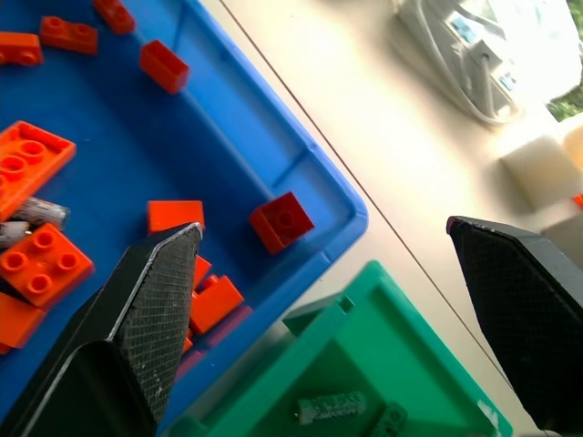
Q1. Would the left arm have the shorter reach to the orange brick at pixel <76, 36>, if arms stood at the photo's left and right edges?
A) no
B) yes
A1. B

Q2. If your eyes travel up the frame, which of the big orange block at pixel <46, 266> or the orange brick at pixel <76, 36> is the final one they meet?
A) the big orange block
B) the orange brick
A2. B

